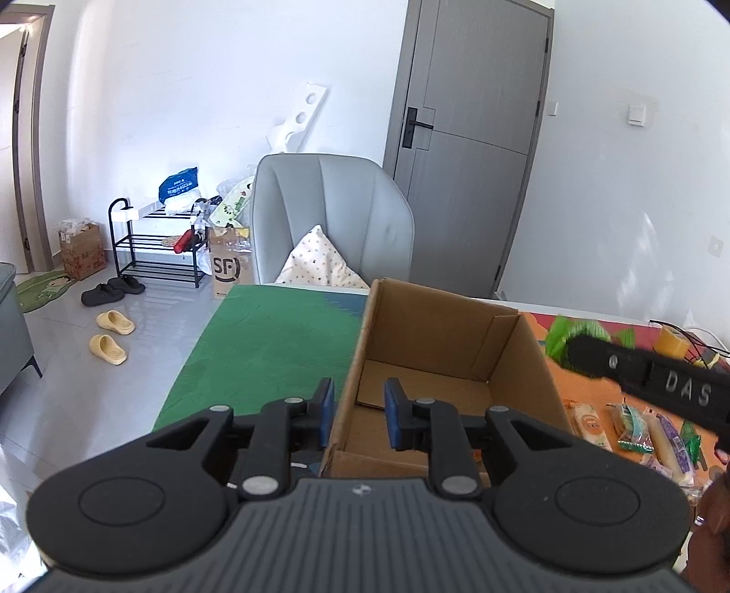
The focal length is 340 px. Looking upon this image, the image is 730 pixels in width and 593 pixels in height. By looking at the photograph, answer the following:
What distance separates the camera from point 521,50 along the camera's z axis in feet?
4.592

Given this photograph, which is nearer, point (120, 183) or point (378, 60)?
point (378, 60)

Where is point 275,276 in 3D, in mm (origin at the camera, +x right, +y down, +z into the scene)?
(-197, -69, 769)

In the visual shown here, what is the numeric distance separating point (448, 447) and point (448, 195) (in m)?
1.979

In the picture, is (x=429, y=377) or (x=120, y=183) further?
(x=120, y=183)

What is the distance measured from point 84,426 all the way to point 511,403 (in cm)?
144.0

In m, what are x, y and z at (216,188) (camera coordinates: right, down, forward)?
(-0.761, -0.625, 1.618)

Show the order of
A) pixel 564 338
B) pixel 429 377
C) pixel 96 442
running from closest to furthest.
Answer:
1. pixel 564 338
2. pixel 429 377
3. pixel 96 442

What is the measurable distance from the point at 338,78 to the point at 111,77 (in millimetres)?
1508

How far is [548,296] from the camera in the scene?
156.1 cm

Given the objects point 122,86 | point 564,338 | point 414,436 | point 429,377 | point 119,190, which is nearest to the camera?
point 414,436

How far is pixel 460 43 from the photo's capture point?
1.405m

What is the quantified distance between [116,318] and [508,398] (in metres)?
1.826

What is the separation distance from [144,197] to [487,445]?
2335 millimetres

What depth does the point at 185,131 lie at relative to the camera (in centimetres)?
161.1

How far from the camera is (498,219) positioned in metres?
1.941

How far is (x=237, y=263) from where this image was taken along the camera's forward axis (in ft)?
5.467

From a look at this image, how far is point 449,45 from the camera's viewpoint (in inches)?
55.84

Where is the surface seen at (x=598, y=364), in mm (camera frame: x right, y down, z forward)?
(113, 28, 130)

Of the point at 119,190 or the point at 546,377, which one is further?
the point at 119,190

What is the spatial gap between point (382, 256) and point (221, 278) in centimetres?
110.3

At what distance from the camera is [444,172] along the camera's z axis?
5.898 feet

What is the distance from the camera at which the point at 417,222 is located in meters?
1.951
